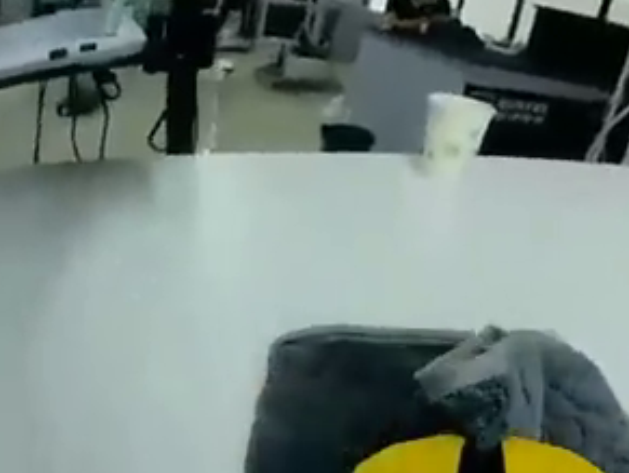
Need depth of the spot at pixel (537,72) from the camera.
A. 8429mm
B. 17507mm
C. 4058mm
D. 1954mm
Answer: D. 1954mm
Could you estimate how far the spot at pixel (94,368) is from the camera?
A. 216mm
B. 464mm
C. 101mm
D. 47mm
Answer: A. 216mm
How far into the scene is the spot at pixel (498,143), counting from the camera?
A. 1151mm
B. 2007mm
Answer: B. 2007mm
Depth-wise, the spot at pixel (377,240) or the spot at pixel (106,435): which comes first?
A. the spot at pixel (106,435)
B. the spot at pixel (377,240)
Answer: A. the spot at pixel (106,435)
Which is farther out, the spot at pixel (182,415) or the spot at pixel (174,186)?
A. the spot at pixel (182,415)
B. the spot at pixel (174,186)
Answer: B. the spot at pixel (174,186)
how far apart the spot at pixel (94,368) and the spot at pixel (498,143)
A. 1008mm
B. 9155mm
C. 4388mm
D. 2103mm
Answer: D. 2103mm
How far is the spot at pixel (377,240) from the spot at pixel (537,72)?
A. 2064mm
B. 3534mm
Answer: A. 2064mm
